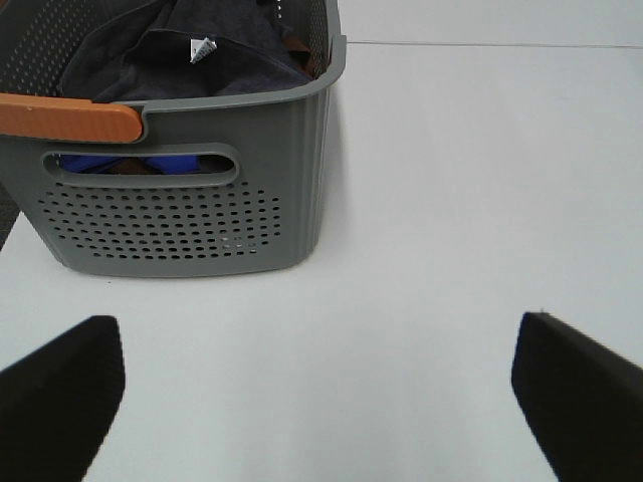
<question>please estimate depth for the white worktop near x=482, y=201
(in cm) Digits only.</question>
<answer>50.7</answer>
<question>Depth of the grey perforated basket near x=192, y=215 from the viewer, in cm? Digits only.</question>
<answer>36.9</answer>
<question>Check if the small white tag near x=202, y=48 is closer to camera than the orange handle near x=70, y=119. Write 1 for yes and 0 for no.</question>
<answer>0</answer>
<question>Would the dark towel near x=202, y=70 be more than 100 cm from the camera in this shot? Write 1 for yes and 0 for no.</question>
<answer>0</answer>
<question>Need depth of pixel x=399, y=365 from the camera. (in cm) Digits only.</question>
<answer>38.8</answer>
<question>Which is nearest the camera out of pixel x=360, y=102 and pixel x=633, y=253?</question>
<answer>pixel x=633, y=253</answer>
